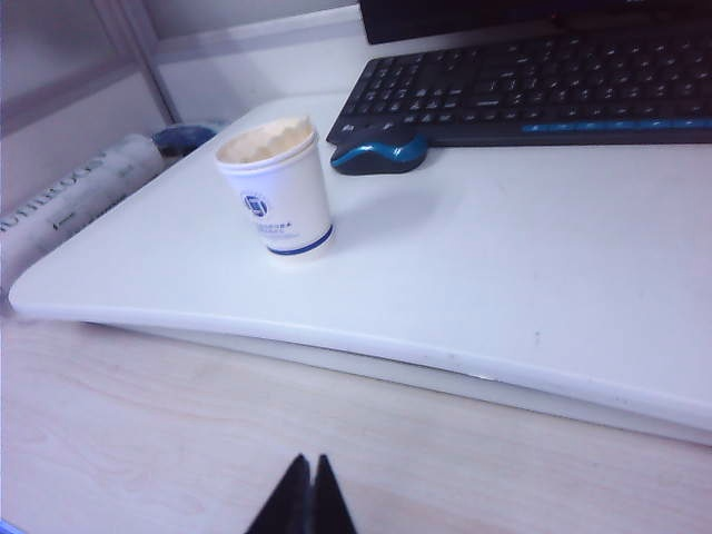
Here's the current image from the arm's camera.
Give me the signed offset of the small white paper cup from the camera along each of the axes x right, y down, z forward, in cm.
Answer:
(-5.9, -5.0, 34.5)
